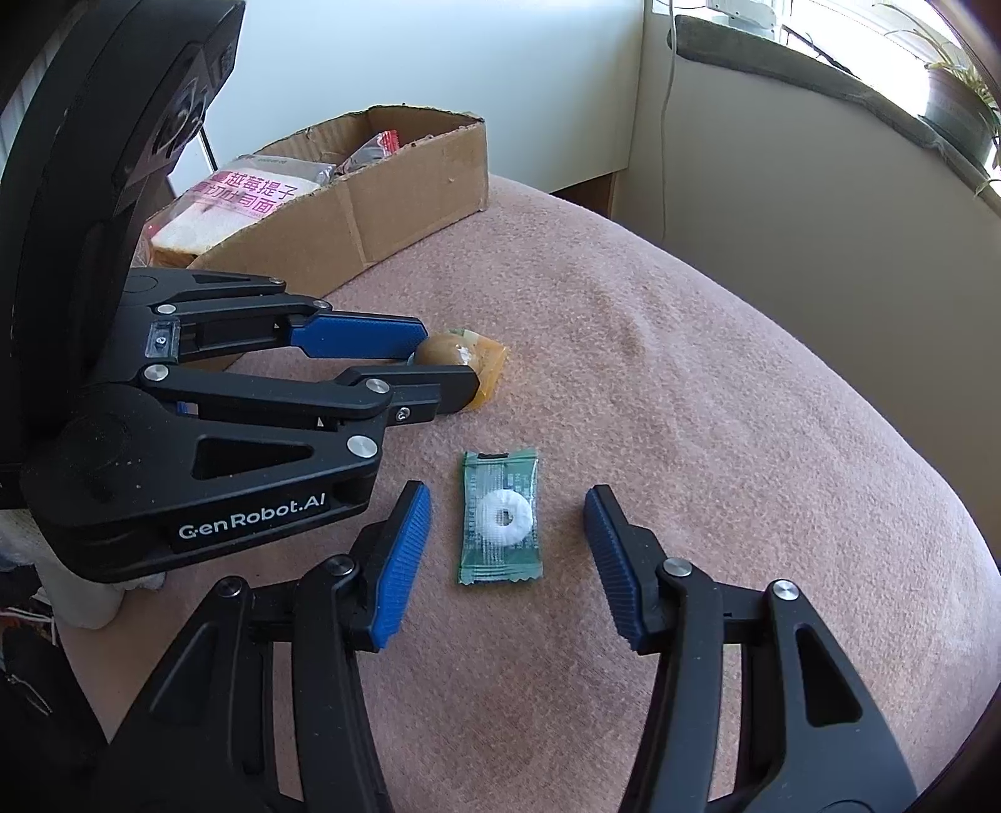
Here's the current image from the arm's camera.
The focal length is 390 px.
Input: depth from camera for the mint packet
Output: 11.0 centimeters
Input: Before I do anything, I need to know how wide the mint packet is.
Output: 2.3 centimeters
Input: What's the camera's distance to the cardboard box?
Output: 16.4 centimeters
